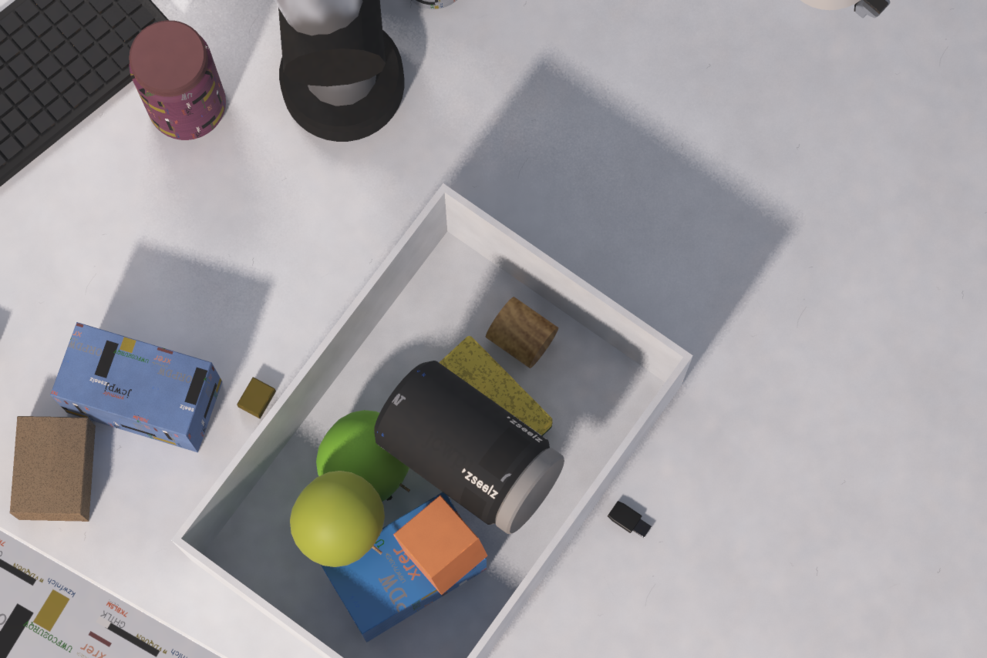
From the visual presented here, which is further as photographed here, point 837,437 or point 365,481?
point 837,437

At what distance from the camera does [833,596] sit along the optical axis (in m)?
1.88

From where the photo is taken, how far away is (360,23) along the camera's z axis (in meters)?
1.80

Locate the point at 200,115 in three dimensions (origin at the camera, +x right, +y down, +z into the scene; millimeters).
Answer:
(-263, -192, 1930)

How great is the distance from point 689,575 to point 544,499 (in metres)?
0.14

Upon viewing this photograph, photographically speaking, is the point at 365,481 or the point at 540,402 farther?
the point at 540,402

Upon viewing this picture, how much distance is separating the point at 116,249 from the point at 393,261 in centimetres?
28.5

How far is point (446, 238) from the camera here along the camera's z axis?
195.8cm

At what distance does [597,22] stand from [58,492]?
0.66 m

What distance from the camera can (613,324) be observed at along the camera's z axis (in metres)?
1.87

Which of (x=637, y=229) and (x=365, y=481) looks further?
(x=637, y=229)

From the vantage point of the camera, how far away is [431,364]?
5.875 ft

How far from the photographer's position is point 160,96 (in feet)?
6.16

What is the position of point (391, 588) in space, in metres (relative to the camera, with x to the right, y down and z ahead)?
(-0.086, 0.218, 1.812)

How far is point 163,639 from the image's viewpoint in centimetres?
271.2

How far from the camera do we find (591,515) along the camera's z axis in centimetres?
189.9

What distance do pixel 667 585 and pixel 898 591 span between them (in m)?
0.20
